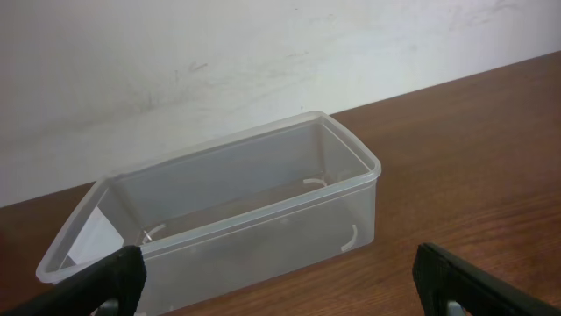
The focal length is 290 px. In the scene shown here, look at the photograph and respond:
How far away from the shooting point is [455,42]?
2.053ft

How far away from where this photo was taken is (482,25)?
0.62 m

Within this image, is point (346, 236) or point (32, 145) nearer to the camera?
point (346, 236)

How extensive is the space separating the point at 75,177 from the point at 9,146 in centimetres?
12.6

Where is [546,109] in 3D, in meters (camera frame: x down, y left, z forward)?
(-0.083, -0.446, 0.474)

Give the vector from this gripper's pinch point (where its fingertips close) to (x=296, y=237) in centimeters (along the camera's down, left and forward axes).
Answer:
(4.2, -1.5, 18.0)

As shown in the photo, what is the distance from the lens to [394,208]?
354mm

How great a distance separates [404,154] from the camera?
45.0cm

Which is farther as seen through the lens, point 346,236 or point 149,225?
point 149,225

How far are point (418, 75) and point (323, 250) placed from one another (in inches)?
20.65

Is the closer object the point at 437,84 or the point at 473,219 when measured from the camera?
the point at 473,219

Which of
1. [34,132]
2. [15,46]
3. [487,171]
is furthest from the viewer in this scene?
[34,132]

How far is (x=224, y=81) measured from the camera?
57.6 cm

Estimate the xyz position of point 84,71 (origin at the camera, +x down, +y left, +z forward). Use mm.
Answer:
(-162, 366, 523)

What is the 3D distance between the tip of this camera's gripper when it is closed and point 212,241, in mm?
168

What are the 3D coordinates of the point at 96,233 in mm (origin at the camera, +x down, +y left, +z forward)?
(84, 209, 318)

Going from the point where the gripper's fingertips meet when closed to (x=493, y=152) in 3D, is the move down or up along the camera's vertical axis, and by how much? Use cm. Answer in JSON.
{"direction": "up", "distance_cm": 4.3}

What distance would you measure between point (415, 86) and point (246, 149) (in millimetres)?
466

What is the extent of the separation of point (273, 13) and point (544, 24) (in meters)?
0.62

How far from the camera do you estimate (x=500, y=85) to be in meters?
0.59

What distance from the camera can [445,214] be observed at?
32.6 cm

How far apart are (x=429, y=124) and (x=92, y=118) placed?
0.65m

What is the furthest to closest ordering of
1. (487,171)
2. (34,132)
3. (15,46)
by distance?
1. (34,132)
2. (15,46)
3. (487,171)

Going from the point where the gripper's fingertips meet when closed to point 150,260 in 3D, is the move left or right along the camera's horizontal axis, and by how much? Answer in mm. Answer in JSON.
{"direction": "left", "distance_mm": 111}

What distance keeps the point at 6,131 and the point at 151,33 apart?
34.2 cm

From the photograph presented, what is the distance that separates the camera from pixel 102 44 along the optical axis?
509 millimetres

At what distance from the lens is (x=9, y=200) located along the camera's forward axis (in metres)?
0.61
